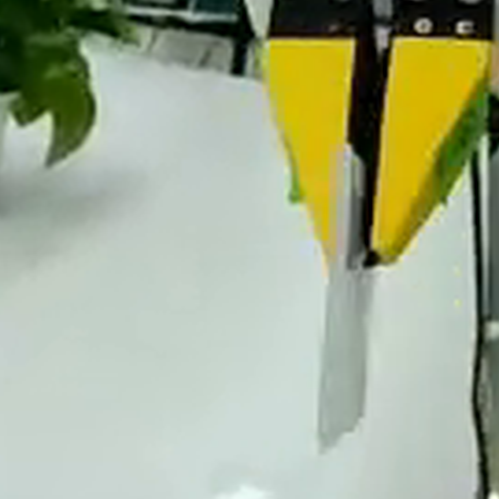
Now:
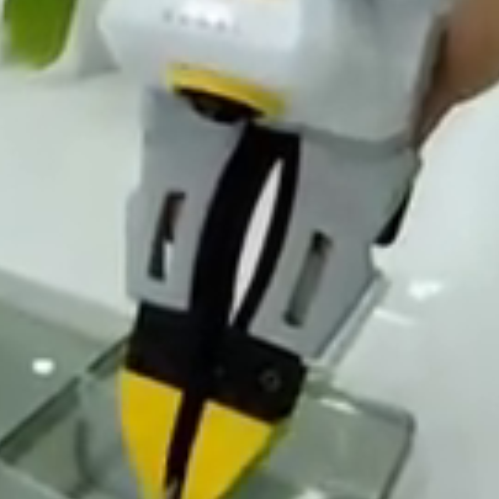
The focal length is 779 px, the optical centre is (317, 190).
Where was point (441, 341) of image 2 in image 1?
out of view
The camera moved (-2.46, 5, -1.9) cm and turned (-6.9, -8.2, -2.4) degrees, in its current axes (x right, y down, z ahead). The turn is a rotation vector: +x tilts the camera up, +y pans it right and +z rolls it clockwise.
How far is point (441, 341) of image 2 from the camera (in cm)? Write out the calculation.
In image 1: out of view, so can't triangulate
Estimated depth: about 41.0 cm
